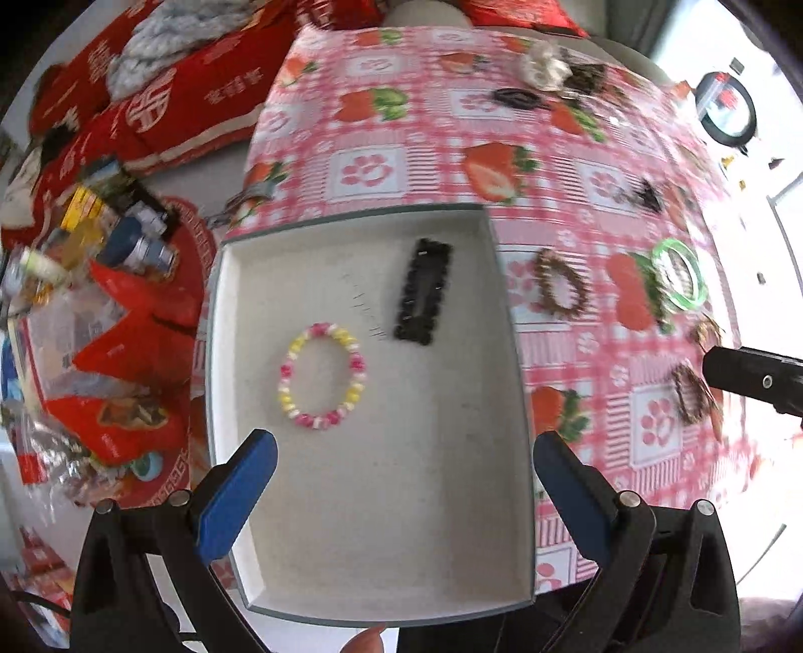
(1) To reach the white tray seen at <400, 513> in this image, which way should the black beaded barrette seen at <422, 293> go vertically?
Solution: down
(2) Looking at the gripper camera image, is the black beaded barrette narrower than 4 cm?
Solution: yes
